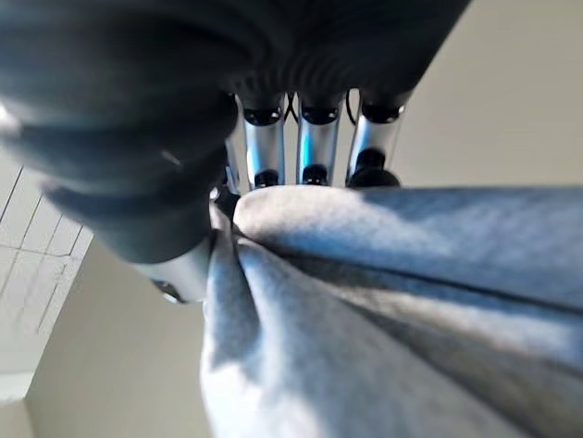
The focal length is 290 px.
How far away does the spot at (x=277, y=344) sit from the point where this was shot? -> Around 6.4 cm.
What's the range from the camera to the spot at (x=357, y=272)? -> Around 8.4 cm.
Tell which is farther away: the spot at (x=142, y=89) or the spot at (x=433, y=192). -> The spot at (x=433, y=192).
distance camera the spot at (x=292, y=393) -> Around 5.5 cm.
